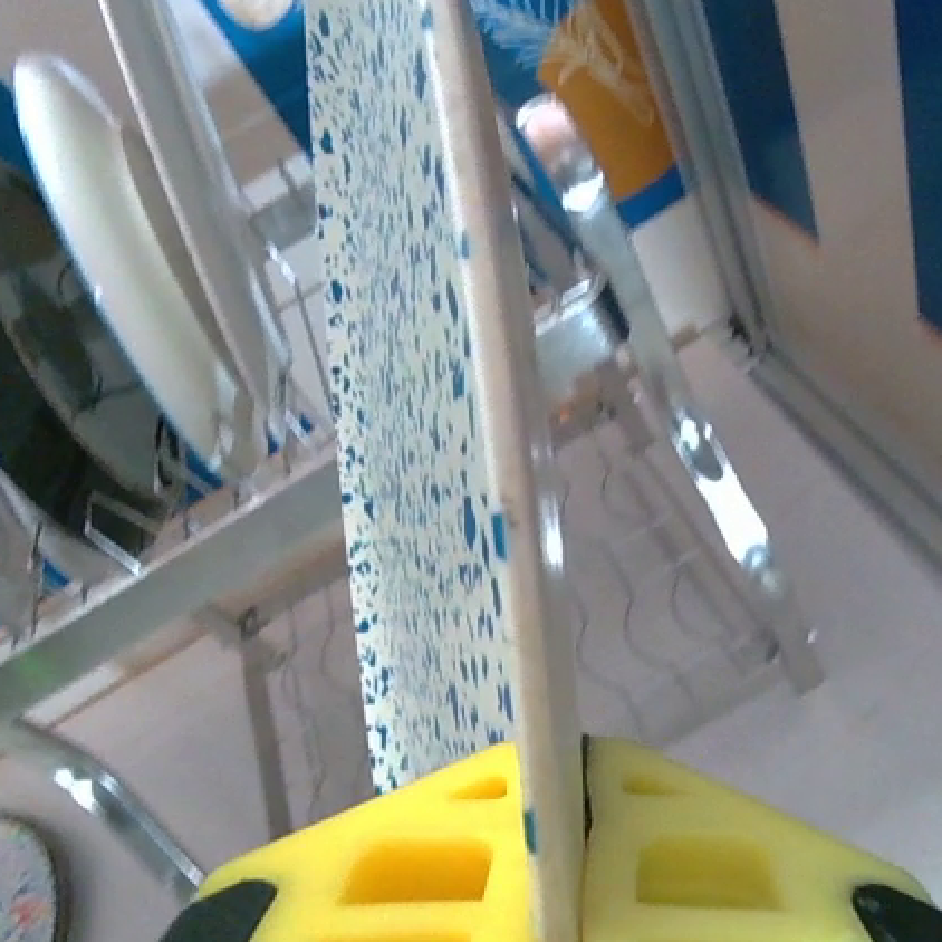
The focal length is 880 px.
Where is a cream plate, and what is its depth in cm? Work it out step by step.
Location: (97, 177)
Endpoints: (43, 57), (231, 479)
Apparent size = sqrt((231 - 43)^2 + (479 - 57)^2) = 462 px
Physical size ≈ 17.8 cm
Distance = focal length * physical size / apparent size = 880 * 17.8 / 462 = 33.9 cm
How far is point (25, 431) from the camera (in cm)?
33.7
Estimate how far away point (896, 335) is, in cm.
62.6
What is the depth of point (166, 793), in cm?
74.4
